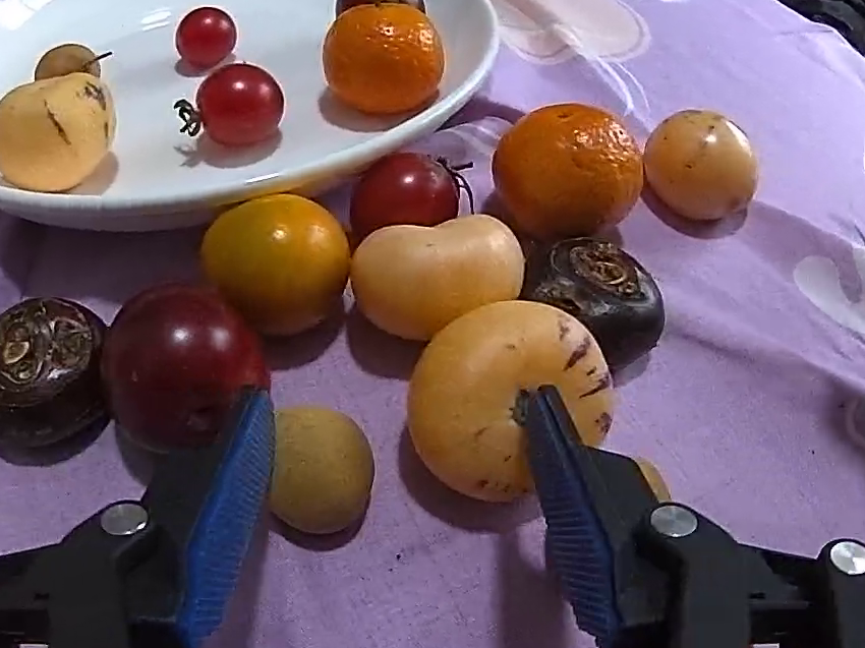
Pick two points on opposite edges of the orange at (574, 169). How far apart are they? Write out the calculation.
True span ≈ 4.8 cm
Edge pixels: (493, 180), (641, 161)
Span in the image = sqrt((641 - 493)^2 + (180 - 161)^2) = 149 px
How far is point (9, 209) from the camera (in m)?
0.16
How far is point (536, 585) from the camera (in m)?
0.12
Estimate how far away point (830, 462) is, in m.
0.14
